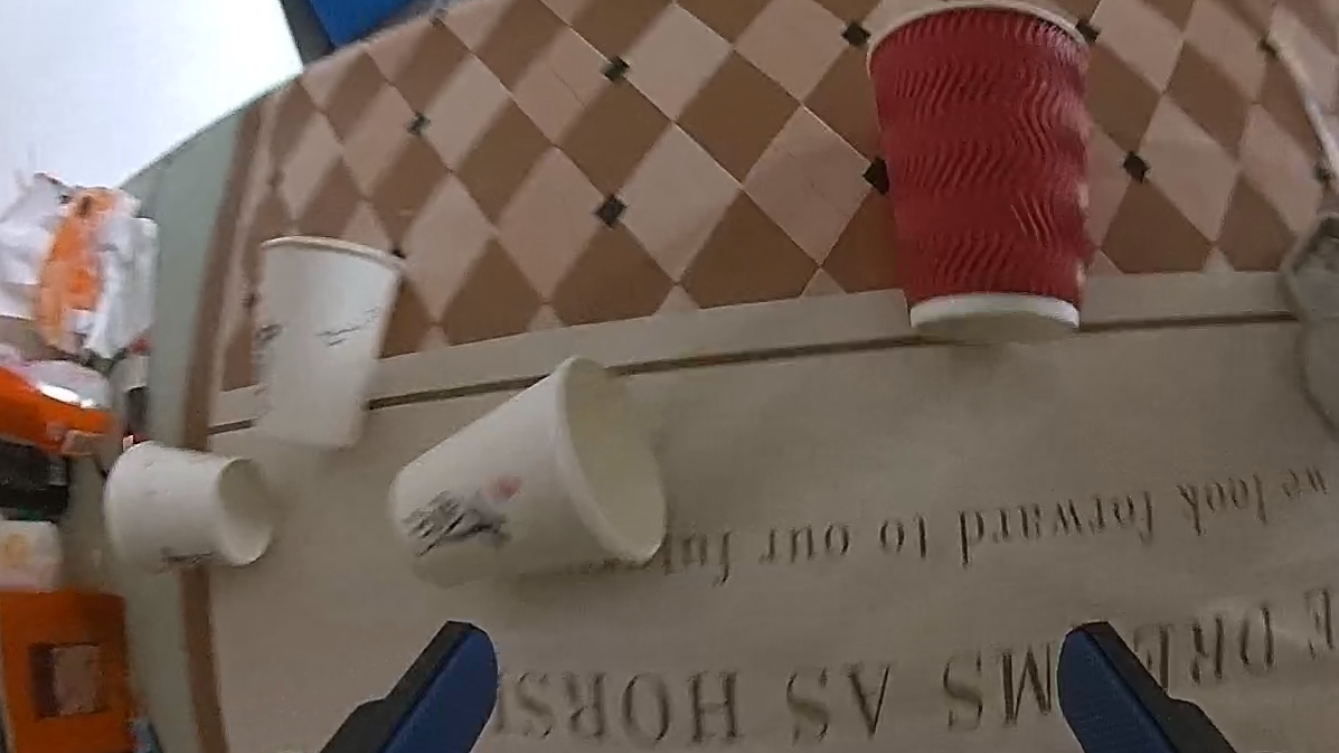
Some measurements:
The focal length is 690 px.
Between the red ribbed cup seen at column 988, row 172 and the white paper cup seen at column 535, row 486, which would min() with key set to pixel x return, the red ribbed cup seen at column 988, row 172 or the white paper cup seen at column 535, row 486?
the white paper cup

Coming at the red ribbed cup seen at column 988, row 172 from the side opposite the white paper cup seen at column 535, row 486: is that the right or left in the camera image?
right

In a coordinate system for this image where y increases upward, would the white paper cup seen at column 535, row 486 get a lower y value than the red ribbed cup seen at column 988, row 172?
yes

